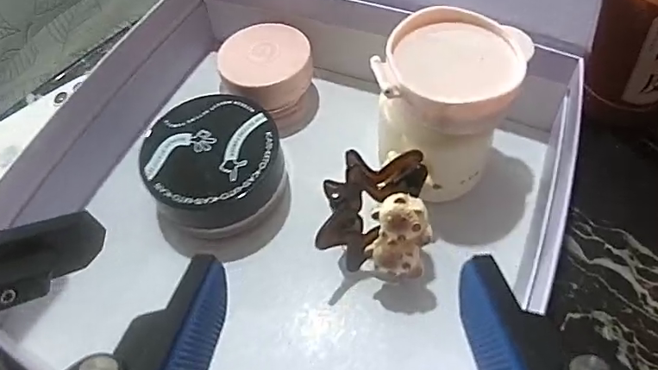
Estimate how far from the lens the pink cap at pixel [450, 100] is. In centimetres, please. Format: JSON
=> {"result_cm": 19}
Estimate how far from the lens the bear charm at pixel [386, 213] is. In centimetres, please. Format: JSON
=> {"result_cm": 19}
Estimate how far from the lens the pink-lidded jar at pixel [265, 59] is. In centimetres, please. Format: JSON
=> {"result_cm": 27}
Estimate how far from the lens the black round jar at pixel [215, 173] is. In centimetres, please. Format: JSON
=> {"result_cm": 23}
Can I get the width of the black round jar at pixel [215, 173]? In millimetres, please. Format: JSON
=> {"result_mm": 64}
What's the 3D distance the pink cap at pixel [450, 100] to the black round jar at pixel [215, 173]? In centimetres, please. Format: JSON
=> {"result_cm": 11}
